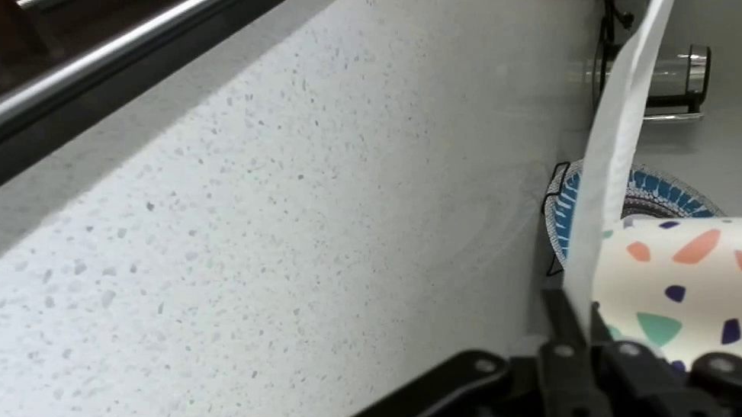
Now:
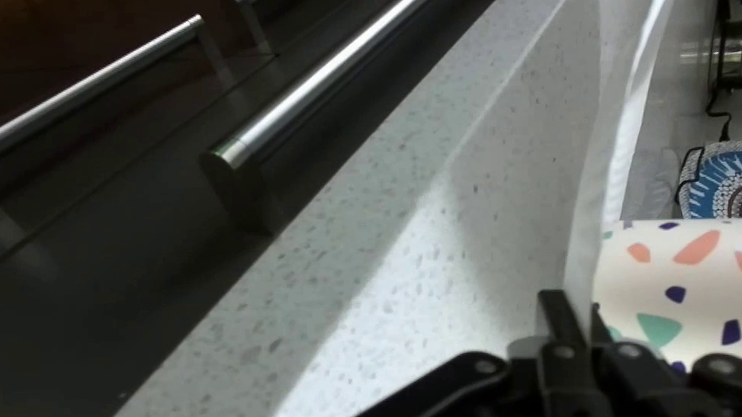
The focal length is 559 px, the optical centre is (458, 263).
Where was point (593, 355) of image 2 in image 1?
on the gripper
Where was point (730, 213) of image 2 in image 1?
hidden
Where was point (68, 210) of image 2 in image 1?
out of view
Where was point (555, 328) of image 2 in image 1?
on the gripper
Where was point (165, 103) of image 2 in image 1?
out of view
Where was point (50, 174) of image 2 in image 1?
out of view
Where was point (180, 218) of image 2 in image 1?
out of view
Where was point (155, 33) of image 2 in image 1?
out of view
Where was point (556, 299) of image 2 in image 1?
on the gripper
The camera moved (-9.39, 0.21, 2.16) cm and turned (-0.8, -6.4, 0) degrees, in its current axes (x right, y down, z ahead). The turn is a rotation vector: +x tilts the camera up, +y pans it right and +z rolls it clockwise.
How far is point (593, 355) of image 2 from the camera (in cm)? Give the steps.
Same point in image 1: it moves with the camera, so can't triangulate
Depth ~ 12.7 cm
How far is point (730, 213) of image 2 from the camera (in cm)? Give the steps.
Same point in image 1: hidden, so can't triangulate
Depth ~ 83.5 cm
